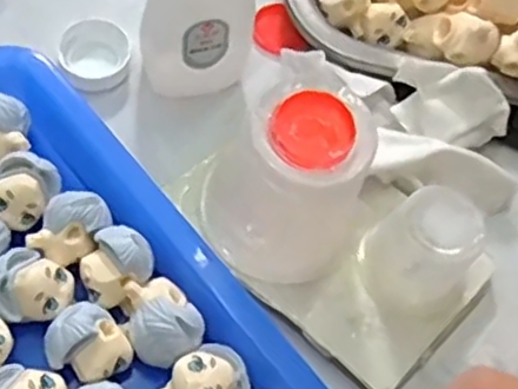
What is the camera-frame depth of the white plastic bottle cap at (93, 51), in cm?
31.9
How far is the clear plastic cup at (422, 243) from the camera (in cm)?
26.1
